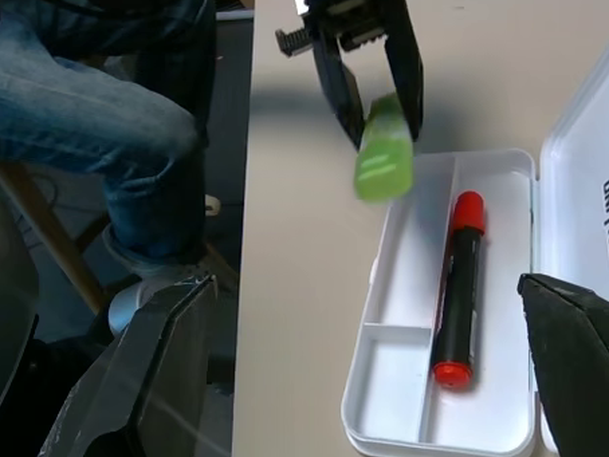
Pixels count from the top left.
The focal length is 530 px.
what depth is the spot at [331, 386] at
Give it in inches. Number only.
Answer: 10.6
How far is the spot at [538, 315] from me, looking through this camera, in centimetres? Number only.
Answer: 11.0
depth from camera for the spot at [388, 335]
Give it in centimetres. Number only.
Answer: 27.4
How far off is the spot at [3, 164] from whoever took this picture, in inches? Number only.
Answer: 34.6
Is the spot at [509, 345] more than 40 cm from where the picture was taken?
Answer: no
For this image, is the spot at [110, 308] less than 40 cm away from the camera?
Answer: no
